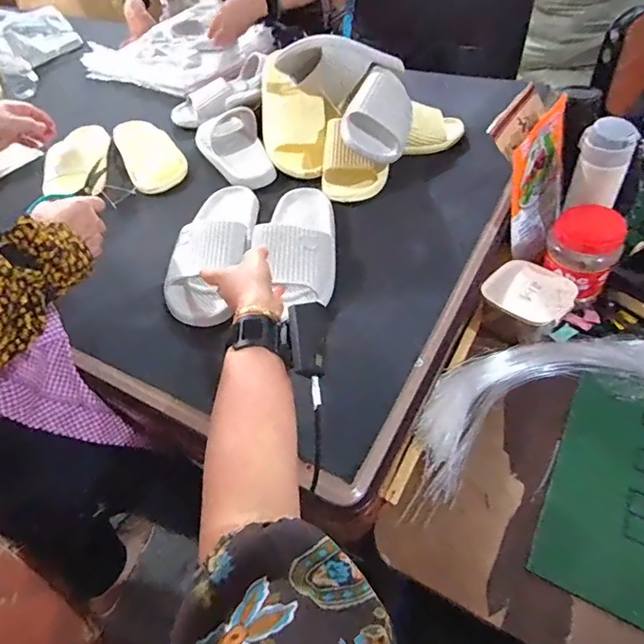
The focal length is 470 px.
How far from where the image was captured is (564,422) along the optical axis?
59.5 centimetres

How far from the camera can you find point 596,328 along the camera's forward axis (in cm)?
69.1

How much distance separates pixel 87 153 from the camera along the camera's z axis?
0.864 metres

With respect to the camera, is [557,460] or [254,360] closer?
[254,360]

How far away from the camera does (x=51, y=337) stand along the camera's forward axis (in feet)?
1.991

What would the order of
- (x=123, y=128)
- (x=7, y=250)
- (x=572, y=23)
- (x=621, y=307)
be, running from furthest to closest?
(x=572, y=23), (x=123, y=128), (x=621, y=307), (x=7, y=250)

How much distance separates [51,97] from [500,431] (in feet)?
4.287

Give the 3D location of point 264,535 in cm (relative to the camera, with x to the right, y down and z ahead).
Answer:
(-3.5, 13.1, 28.9)

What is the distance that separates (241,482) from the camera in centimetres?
33.4

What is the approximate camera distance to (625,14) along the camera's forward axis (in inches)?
47.93

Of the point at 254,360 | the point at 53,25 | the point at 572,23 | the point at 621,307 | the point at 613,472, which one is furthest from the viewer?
the point at 572,23

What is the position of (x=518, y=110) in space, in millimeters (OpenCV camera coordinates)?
(296, -318, 709)

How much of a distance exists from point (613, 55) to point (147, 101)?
1231 millimetres

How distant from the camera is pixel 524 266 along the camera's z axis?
0.709m

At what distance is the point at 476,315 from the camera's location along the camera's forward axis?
71.3 centimetres

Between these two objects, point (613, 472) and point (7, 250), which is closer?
point (7, 250)

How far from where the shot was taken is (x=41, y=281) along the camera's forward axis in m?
0.465

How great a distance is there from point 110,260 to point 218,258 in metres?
0.191

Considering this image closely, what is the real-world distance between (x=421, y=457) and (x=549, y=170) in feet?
1.615

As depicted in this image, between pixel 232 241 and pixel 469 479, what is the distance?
1.404ft

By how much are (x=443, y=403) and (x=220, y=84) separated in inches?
31.31

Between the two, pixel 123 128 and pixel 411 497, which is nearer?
pixel 411 497

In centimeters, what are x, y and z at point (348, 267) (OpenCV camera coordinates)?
(3.7, -7.8, 67.0)
